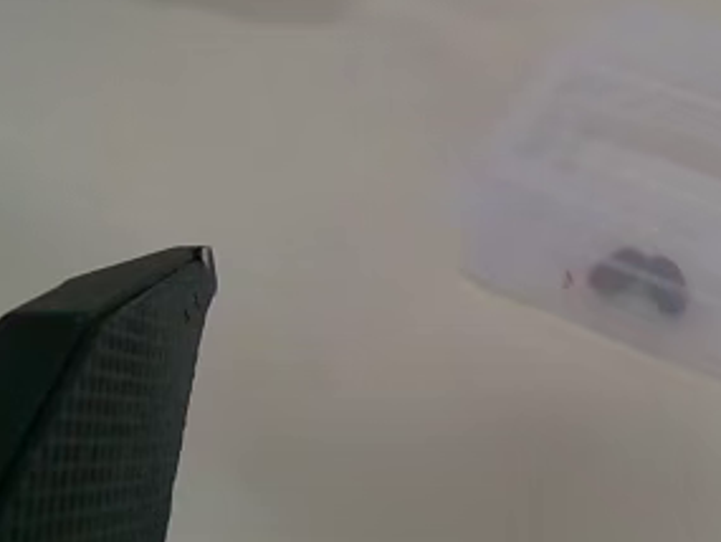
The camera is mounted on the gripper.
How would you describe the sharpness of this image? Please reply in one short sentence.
The image is rather blurry and lacks fine detail.
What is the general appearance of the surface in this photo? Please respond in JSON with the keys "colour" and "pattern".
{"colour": "pale beige-grey", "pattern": "plain"}
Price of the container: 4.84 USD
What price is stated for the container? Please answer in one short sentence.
The stated price of the container is 4.84 USD.
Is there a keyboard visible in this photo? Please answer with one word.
No
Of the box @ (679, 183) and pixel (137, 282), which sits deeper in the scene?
The box @ (679, 183) is more distant.
